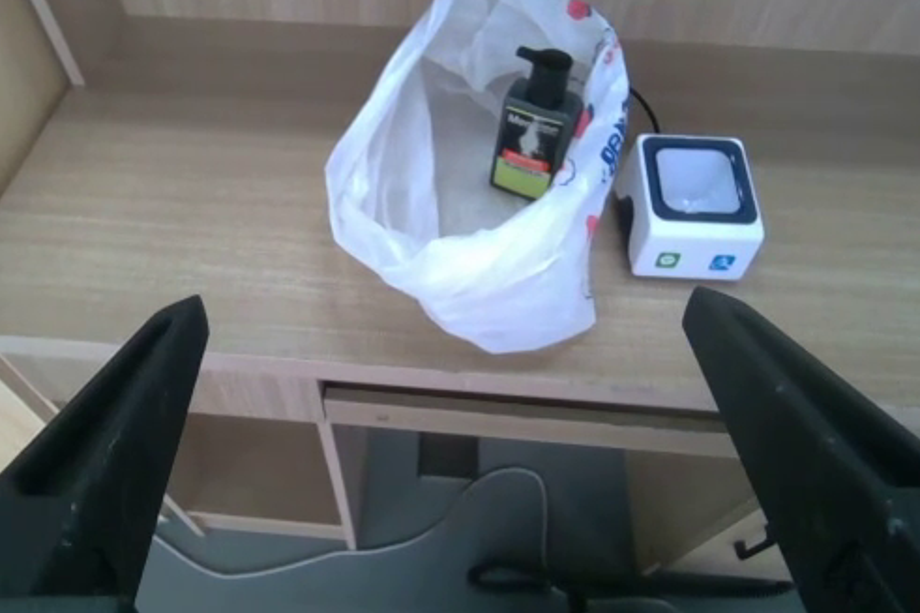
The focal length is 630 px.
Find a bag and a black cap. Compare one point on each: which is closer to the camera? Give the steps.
Bag: pixel (480, 250), depth ≈ 42.2 cm
Black cap: pixel (549, 59), depth ≈ 48.3 cm
Comparison: 42.2 < 48.3
Answer: bag
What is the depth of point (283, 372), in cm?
49.8
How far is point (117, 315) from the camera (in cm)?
50.6
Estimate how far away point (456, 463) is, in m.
1.179
